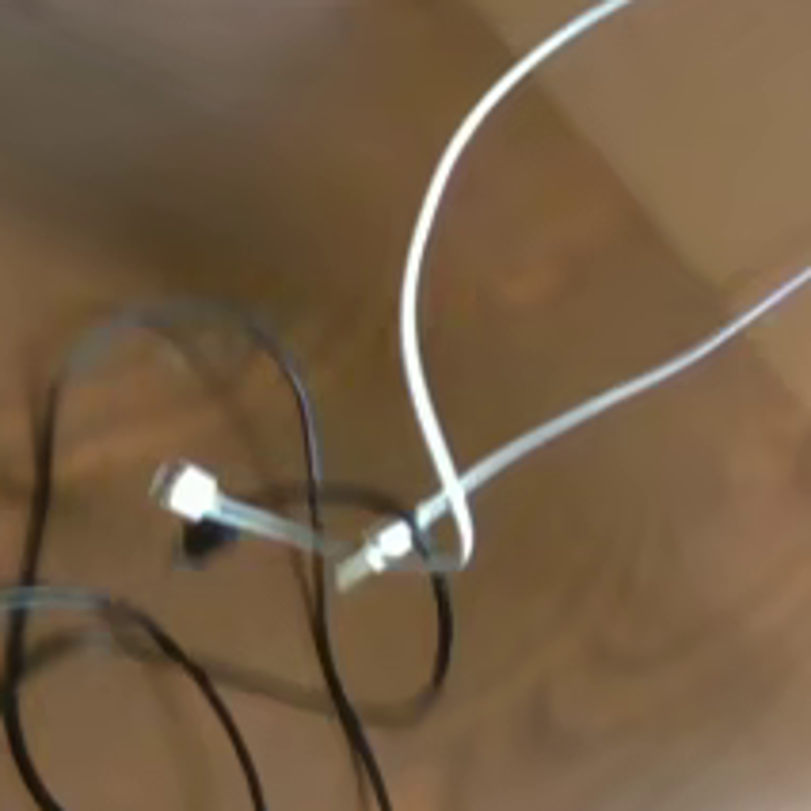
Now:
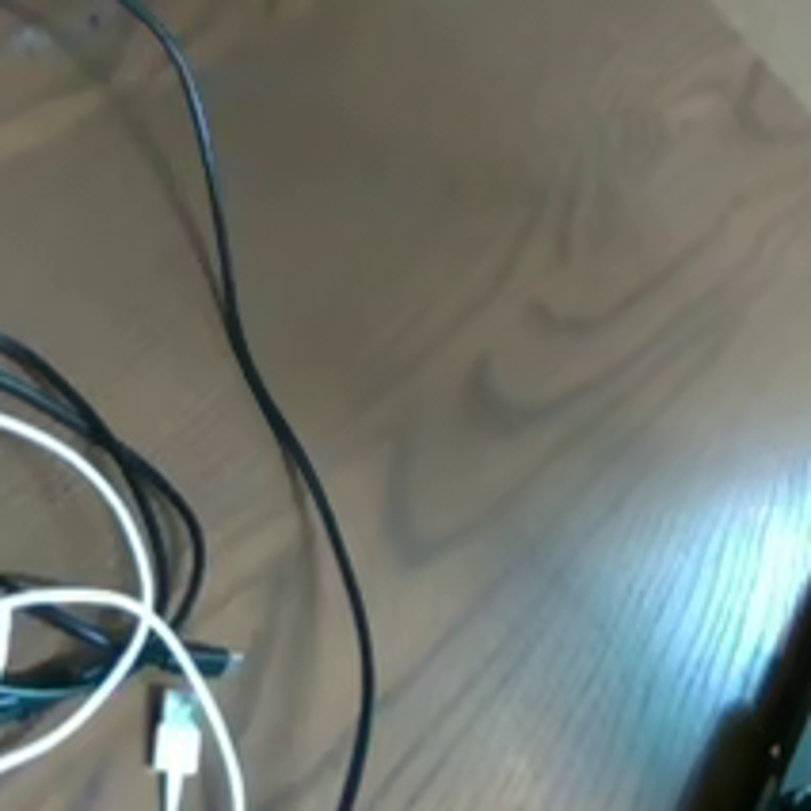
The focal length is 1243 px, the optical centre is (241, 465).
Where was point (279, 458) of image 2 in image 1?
[351, 761]
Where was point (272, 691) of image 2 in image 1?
out of view
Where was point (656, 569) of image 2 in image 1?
out of view
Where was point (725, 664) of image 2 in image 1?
out of view
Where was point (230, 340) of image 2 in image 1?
[316, 644]
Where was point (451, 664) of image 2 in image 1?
out of view
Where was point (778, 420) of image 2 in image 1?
out of view
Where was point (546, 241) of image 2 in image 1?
[610, 579]
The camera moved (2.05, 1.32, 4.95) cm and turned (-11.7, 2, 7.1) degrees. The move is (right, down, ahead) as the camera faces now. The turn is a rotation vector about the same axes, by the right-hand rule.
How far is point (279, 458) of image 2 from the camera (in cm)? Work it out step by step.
Same point in image 1: (351, 761)
Lens distortion: small
With the camera's turn undone = (351, 761) rotated by (11.7, -2, -7.1) degrees = (324, 489)
Parallax in x = 324 - 279 = 45 px
Pixels from centre = 324 - 241 = 83 px
Depth = (focal length * move right - pixels from centre * move ahead) / parallax = (1243 * 2.05 - 83 * 4.95) / 45 = (2548.15 - 410.85) / 45 = 2137.3 / 45 = 47.5 cm
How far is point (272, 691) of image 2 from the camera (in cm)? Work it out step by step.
Same point in image 1: out of view, so can't triangulate
Depth: about 42.6 cm
